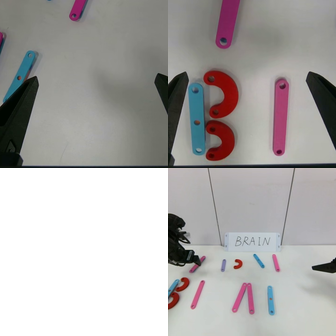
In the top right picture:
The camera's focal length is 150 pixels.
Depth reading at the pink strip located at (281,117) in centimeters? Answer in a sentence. The pink strip located at (281,117) sits about 22.9 cm away.
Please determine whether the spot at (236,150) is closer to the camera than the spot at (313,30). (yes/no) no
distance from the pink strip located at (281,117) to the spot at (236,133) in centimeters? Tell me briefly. Around 7.5 cm, point to point.
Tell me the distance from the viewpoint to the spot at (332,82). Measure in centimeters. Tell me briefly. Somewhere near 22.8 cm.
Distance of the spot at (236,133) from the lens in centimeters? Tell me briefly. Approximately 23.9 cm.
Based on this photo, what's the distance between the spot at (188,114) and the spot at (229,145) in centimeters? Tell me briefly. roughly 8.0 cm
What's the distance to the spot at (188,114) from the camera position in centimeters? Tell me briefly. Maybe 22.1 cm.
